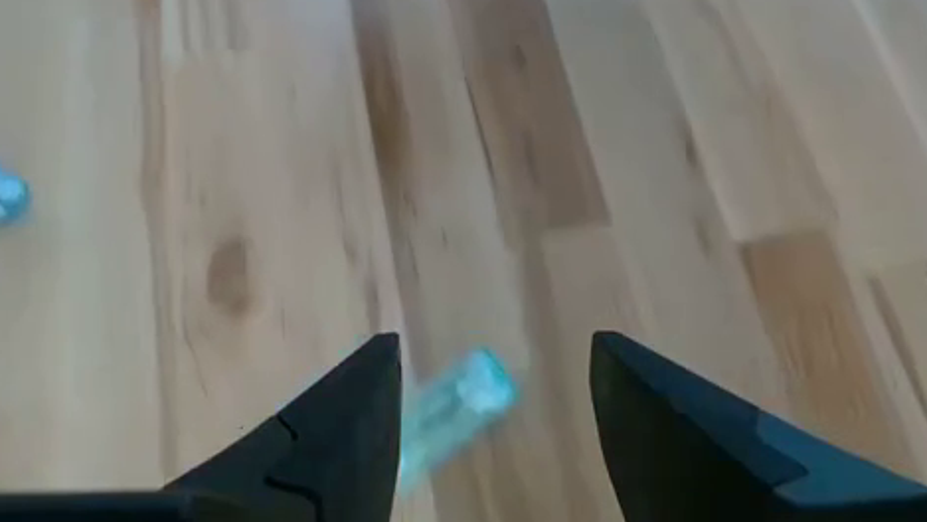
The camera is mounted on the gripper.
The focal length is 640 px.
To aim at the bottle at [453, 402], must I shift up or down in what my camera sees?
down
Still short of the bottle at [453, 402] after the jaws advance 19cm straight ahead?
No
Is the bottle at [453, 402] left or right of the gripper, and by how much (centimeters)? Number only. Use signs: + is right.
-0.8
